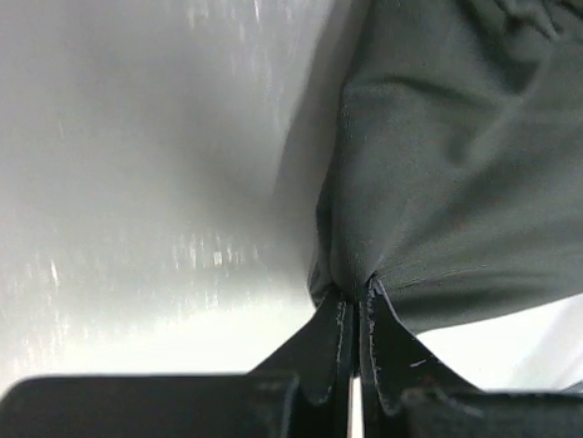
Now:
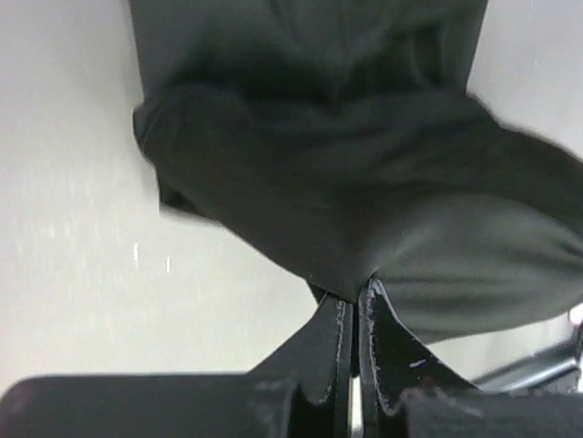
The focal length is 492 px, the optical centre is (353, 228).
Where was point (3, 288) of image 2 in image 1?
hidden
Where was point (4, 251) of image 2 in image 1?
[39, 361]
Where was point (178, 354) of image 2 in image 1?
out of view
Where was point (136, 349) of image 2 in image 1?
out of view
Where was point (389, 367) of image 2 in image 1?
on the gripper
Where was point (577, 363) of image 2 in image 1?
out of view
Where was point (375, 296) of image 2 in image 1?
on the gripper
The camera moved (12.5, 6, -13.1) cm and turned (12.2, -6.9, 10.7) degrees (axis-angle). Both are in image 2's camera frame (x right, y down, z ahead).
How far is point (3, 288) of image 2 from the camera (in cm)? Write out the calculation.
In image 1: hidden, so can't triangulate
Depth ≈ 25.6 cm
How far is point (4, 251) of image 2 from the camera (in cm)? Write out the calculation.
In image 1: (39, 361)
Lens distortion: small
With the camera's turn undone = (39, 361) rotated by (-12.2, 6.9, -10.7) degrees = (132, 523)
Disparity in y = 523 - 251 = 272 px
Pixels from centre = 523 - 228 = 295 px
Depth = (focal length · move down - pixels from centre · move ahead) / disparity = (492 · 6 - 295 · (-13.1)) / 272 = (2952 - (-3864.5)) / 272 = 6816.5 / 272 = 25.1 cm
